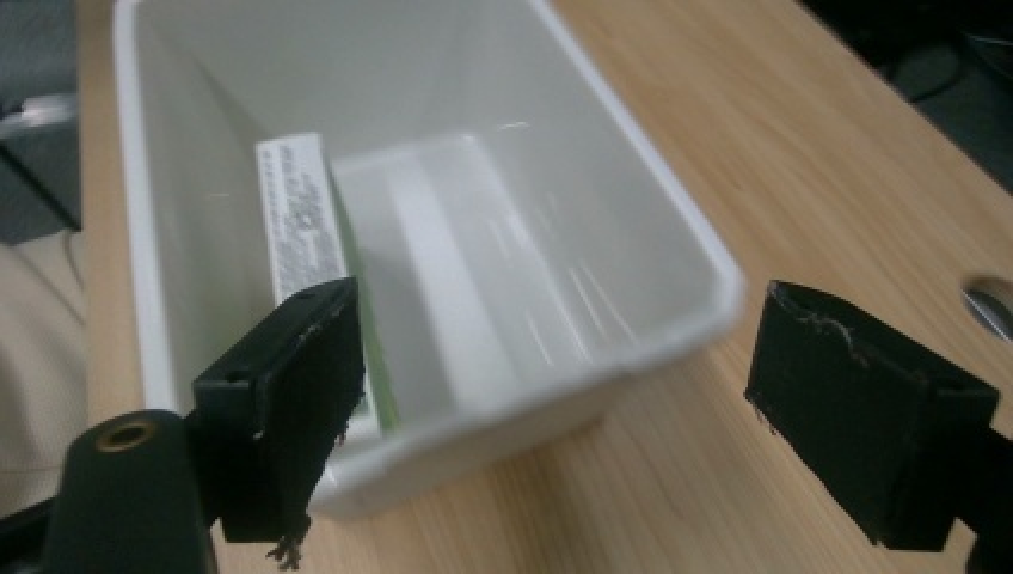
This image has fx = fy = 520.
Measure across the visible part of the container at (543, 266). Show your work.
Real size ≈ 19.9 cm
Edge pixels: (132, 258), (729, 258)
Apparent size = 729 − 132 = 597 px
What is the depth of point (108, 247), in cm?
30.5
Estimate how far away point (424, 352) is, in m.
0.286
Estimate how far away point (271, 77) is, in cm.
28.7
